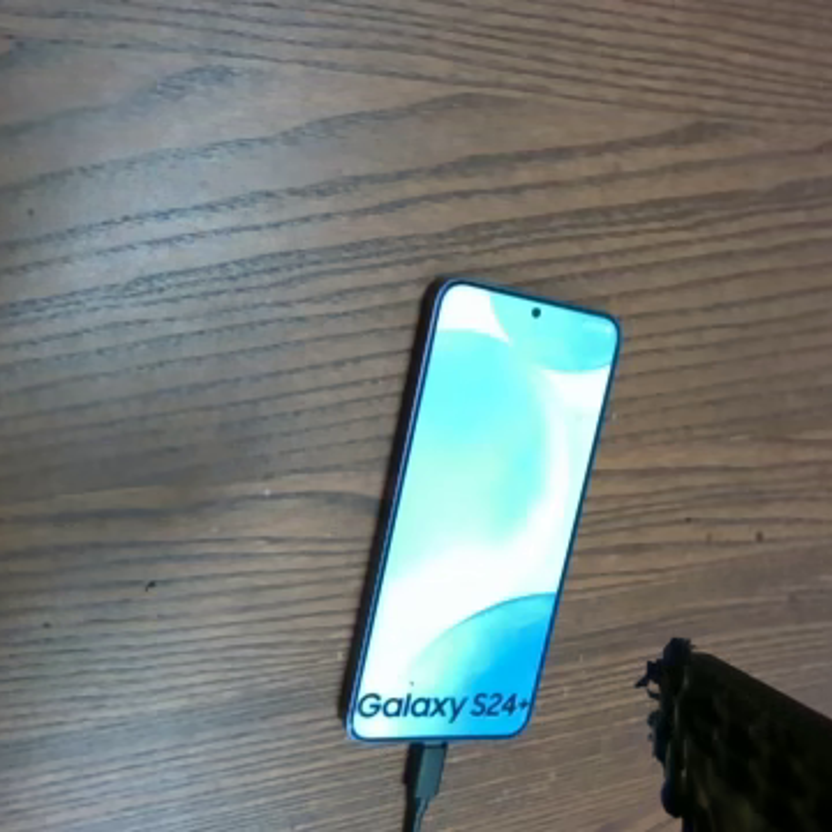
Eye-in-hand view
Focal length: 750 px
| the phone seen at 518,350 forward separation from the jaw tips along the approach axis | 16.0 centimetres |
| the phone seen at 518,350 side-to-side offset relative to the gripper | 7.0 centimetres to the right |
